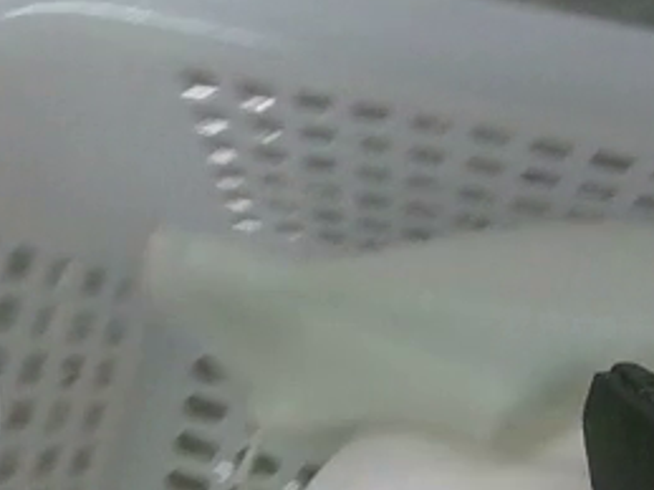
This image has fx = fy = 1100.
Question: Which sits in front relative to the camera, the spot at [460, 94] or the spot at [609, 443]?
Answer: the spot at [609, 443]

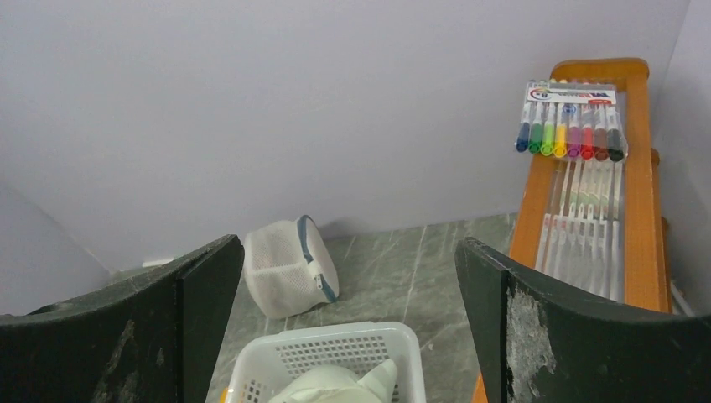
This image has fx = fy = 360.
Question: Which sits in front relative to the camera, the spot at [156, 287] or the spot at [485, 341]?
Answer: the spot at [156, 287]

